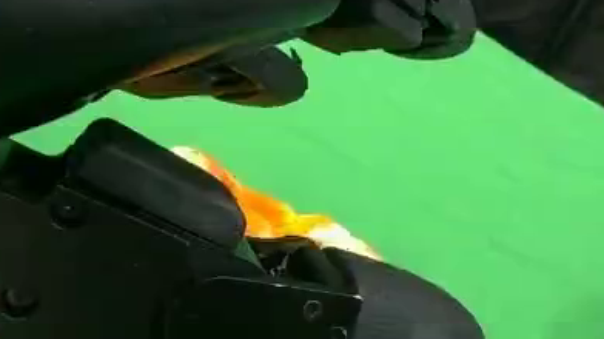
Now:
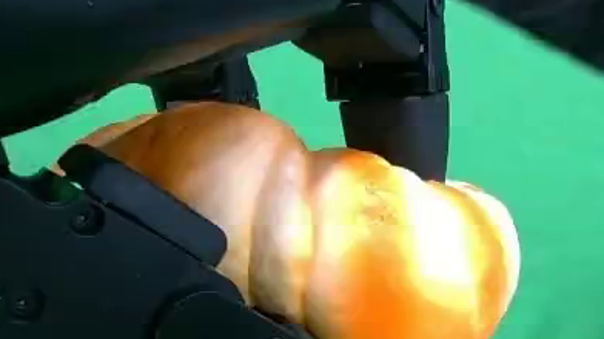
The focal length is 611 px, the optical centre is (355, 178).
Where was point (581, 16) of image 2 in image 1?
[542, 22]
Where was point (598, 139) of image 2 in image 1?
[578, 158]
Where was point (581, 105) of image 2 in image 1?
[560, 123]
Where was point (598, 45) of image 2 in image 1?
[556, 51]
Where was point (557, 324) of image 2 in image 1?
out of view
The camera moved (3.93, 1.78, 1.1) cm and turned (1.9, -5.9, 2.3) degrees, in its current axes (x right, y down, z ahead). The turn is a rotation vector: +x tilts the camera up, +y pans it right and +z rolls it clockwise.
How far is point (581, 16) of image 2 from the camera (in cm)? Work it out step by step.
Same point in image 1: (542, 22)
Lens distortion: small
With the camera's turn undone = (542, 22) rotated by (-1.9, 5.9, -2.3) degrees = (605, 29)
Shift in x = 605 - 581 = 24 px
Pixels from centre = 605 - 355 = 250 px
Depth = (focal length * move right - pixels from centre * move ahead) / shift = (611 * 3.93 - 250 * 1.1) / 24 = (2401.23 - 275) / 24 = 2126.23 / 24 = 88.6 cm
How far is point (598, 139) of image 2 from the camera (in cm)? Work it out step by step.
Same point in image 1: (578, 158)
Lens distortion: small
With the camera's turn undone = (578, 158) rotated by (-1.9, 5.9, -2.3) degrees = (651, 167)
Shift in x = 651 - 598 = 53 px
Pixels from centre = 651 - 355 = 296 px
Depth = (focal length * move right - pixels from centre * move ahead) / shift = (611 * 3.93 - 296 * 1.1) / 53 = (2401.23 - 325.6) / 53 = 2075.63 / 53 = 39.2 cm
